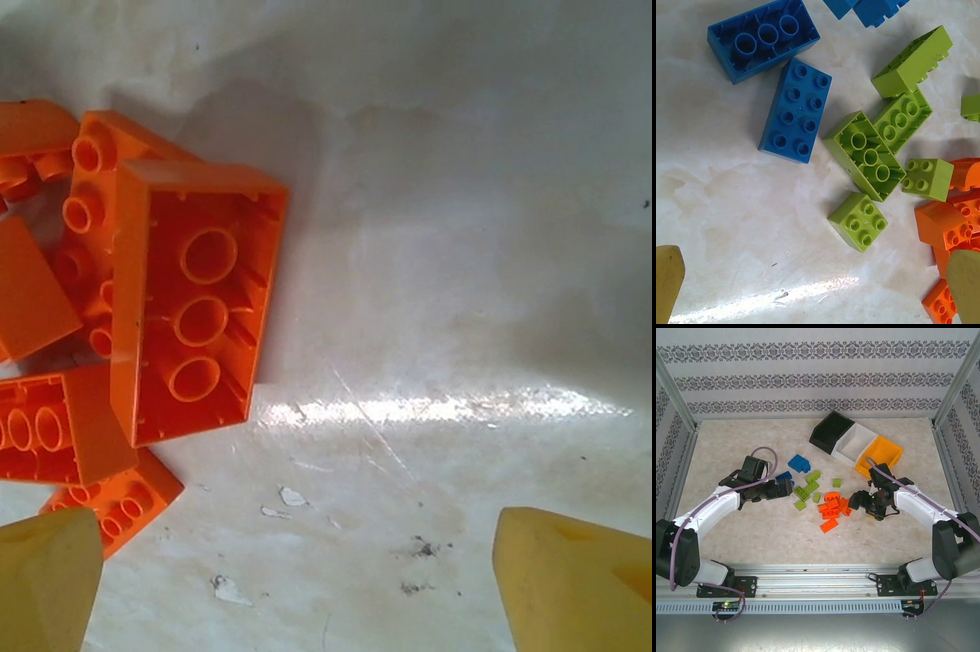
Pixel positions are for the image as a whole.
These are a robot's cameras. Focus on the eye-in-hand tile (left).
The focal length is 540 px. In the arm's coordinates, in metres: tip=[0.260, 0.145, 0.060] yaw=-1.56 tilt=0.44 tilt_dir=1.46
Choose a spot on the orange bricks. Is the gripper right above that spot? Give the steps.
Orange bricks: pixel (193, 299)
Spot straight below the gripper: (382, 399)
Gap right in the image ≈ -0.037 m
Gap up in the image ≈ 0.030 m
Image right, in the arm's axes = (cos(yaw), sin(yaw)) = (cos(-1.56), sin(-1.56)) = (0.011, -1.000)
Image up, in the arm's axes = (-sin(yaw), cos(yaw)) = (1.000, 0.011)
Move = gap right × image right + gap up × image up = -0.037 × (0.011, -1.000) + 0.030 × (1.000, 0.011) = (0.030, 0.037) m
New position = tip + move = (0.260, 0.145) + (0.030, 0.037) = (0.290, 0.182) m
Length of the move = √(0.030² + 0.037²) = 0.048 m
Lined up (within 0.02 m)? 0.048 ≥ 0.02, so no
